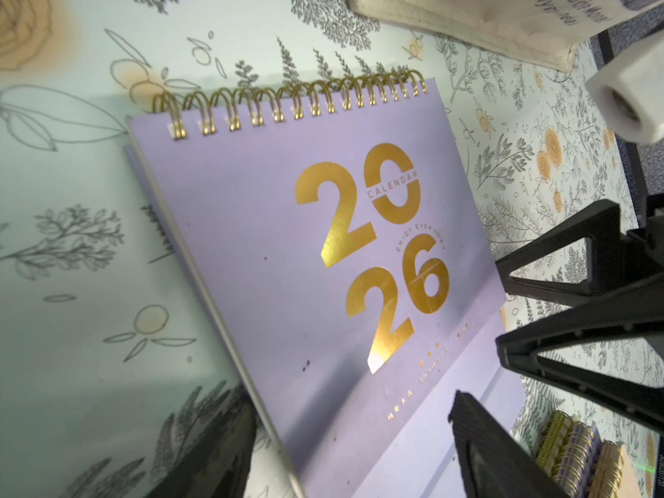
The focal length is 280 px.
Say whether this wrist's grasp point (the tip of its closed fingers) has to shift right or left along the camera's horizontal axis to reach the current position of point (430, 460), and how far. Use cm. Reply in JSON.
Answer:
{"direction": "right", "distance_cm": 4.0}

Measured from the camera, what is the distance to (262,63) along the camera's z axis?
11.7cm

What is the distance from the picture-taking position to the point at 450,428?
0.141 m

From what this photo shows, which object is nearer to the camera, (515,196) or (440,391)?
(440,391)

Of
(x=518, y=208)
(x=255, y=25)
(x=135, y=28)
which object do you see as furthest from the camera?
(x=518, y=208)

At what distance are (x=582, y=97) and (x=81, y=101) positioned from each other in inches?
20.34

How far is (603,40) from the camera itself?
0.436 m

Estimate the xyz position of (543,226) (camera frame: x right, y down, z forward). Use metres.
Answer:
(0.196, -0.019, 0.245)

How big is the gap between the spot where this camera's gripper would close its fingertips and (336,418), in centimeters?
1.1

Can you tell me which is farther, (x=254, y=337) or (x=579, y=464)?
(x=579, y=464)

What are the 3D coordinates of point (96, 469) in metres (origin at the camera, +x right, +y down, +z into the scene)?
(-0.063, 0.055, 0.080)

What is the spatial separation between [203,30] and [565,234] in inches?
8.01

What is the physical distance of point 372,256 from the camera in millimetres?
118

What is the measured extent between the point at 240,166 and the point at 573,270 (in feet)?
1.095

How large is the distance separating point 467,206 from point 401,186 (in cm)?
5.4

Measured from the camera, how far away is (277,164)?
100 mm

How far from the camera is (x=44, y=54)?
0.084 m

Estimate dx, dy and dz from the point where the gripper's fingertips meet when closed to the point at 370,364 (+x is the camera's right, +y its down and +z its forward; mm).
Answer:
(9, -7, 16)

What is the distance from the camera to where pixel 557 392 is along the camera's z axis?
0.225 meters

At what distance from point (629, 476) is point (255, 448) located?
10.14 inches

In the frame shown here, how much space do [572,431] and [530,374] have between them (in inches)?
4.97

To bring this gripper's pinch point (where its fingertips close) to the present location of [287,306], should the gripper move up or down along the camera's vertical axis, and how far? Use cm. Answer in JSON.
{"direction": "up", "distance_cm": 3.2}

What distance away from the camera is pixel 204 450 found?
0.072 metres

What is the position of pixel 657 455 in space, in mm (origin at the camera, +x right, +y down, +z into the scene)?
(458, 272, 361)

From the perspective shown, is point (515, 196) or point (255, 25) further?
point (515, 196)

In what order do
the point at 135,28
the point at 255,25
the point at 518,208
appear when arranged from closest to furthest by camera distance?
the point at 135,28 < the point at 255,25 < the point at 518,208

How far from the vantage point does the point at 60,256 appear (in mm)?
81
